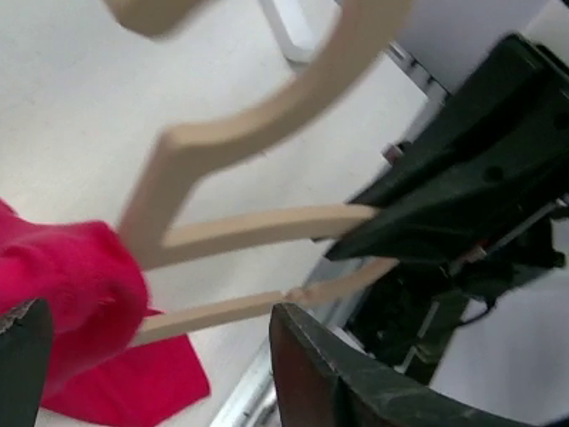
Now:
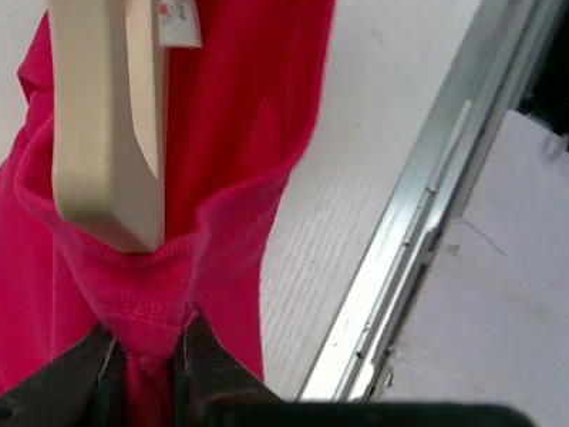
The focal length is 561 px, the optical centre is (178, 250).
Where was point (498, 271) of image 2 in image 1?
out of view
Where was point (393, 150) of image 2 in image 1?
[250, 338]
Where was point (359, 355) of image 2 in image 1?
out of view
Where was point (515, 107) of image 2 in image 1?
[341, 326]
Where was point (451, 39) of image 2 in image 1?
[306, 264]
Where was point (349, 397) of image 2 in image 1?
out of view
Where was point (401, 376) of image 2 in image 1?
out of view
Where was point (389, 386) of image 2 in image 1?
out of view
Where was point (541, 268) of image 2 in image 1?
out of view
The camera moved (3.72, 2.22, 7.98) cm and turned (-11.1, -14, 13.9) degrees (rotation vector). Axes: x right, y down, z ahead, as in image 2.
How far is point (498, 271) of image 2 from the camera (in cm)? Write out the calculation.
In image 1: out of view, so can't triangulate
Depth by eye ≈ 37.5 cm
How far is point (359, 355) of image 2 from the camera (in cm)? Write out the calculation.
In image 1: out of view, so can't triangulate
Depth by eye ≈ 36.2 cm
